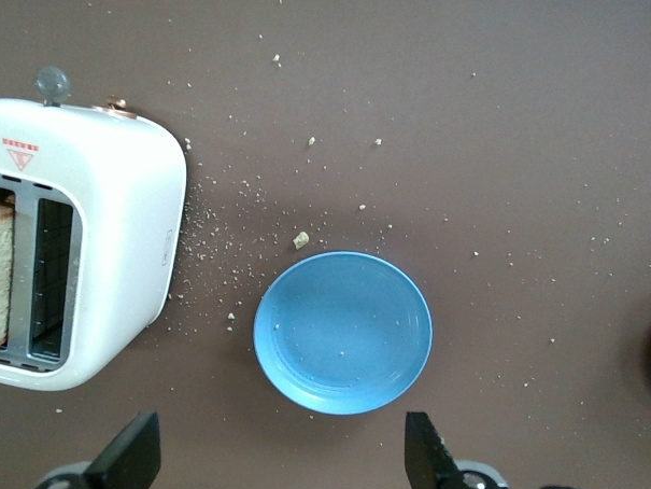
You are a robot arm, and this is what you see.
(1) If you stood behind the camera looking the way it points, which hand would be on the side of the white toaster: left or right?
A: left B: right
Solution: A
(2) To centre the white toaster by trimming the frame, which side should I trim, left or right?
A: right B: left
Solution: A
